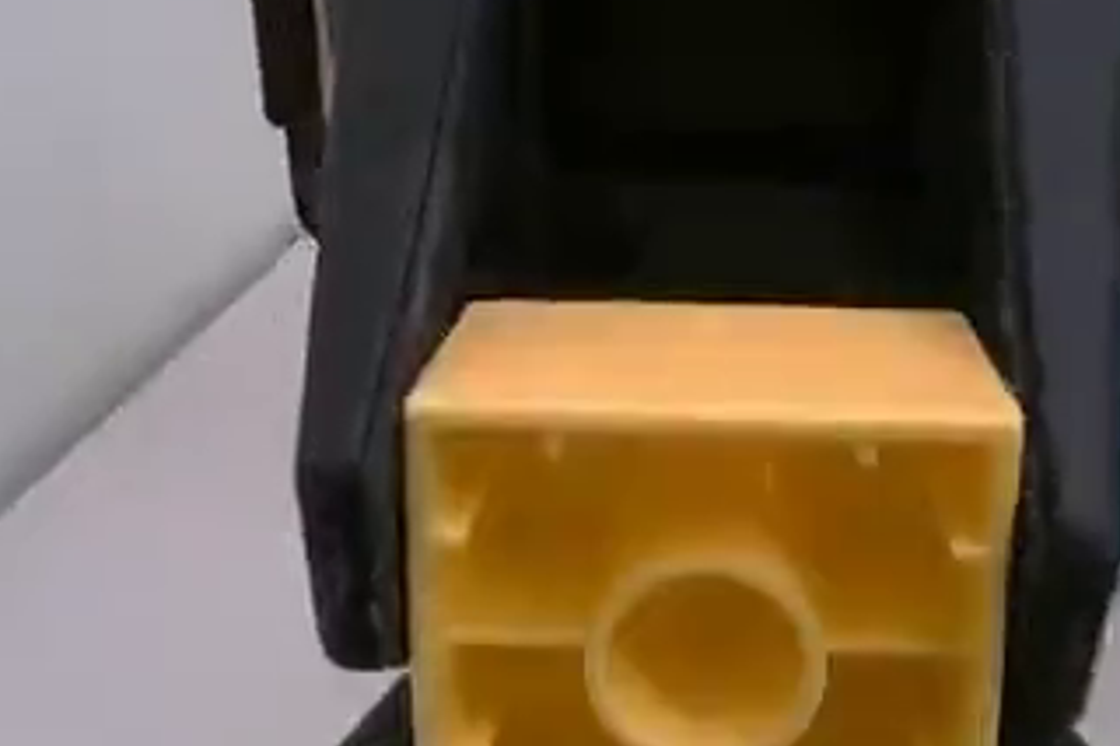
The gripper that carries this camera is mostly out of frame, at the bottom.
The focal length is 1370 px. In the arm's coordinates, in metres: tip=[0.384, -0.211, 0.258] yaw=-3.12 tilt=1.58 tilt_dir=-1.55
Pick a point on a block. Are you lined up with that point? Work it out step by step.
Block: at (705, 698)
Going straight down, the gripper lands at: (705, 733)
Gap right in the image ≈ -0.001 m
Gap up in the image ≈ -0.014 m, after correcting for the viewing angle (in raw pixels, the point is above the landing spot)
Image right, in the arm's axes = (cos(yaw), sin(yaw)) = (cos(-3.12), sin(-3.12)) = (-1.000, -0.022)
Image up, in the arm's axes = (-sin(yaw), cos(yaw)) = (0.022, -1.000)
Move = gap right × image right + gap up × image up = -0.001 × (-1.000, -0.022) + (-0.014) × (0.022, -1.000) = (0.001, 0.014) m
New position = tip + move = (0.384, -0.211) + (0.001, 0.014) = (0.385, -0.197) m
Distance to move = √(0.001² + 0.014²) = 0.014 m
Lined up (within 0.02 m)? 0.014 < 0.02, so yes
